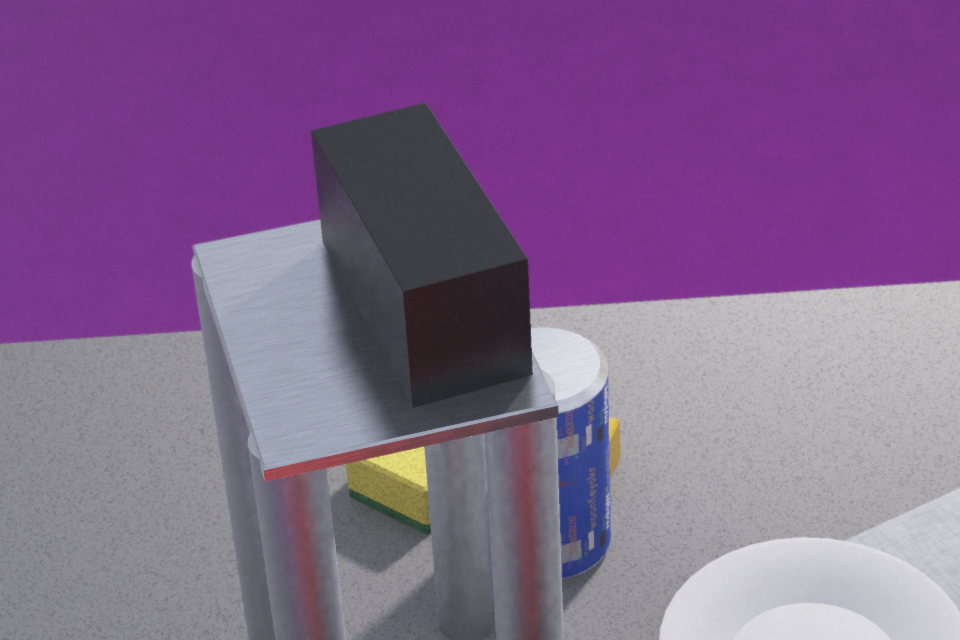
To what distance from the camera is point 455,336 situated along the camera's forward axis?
37.20 inches

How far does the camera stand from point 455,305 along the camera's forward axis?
93.6 cm

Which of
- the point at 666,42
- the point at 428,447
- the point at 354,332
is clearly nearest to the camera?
the point at 354,332

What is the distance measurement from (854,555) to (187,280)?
5.514 ft

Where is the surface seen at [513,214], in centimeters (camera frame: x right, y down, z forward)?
(4.0, -12.7, 288.0)

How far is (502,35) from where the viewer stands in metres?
3.198

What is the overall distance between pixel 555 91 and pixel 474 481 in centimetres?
198.0

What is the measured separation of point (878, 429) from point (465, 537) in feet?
0.919

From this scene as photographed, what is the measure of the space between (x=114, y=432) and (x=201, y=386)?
0.059 m

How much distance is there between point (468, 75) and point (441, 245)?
220.1cm

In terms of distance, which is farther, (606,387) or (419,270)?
(606,387)

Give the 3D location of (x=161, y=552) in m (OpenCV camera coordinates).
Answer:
(-0.169, 0.123, 1.271)

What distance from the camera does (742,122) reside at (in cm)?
301.1

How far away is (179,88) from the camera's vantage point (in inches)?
123.32

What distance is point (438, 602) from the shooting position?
1203 mm

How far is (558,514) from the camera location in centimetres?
100.6

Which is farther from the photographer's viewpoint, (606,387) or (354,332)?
(606,387)

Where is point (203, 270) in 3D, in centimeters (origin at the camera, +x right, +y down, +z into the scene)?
(-12.0, -2.1, 103.7)

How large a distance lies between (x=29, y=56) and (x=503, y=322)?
2.370 meters

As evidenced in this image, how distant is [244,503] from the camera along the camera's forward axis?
111.5 centimetres

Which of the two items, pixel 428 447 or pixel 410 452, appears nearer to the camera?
pixel 428 447

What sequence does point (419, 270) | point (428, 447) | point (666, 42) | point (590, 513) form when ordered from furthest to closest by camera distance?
point (666, 42)
point (590, 513)
point (428, 447)
point (419, 270)

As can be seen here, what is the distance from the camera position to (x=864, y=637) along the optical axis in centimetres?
119.4
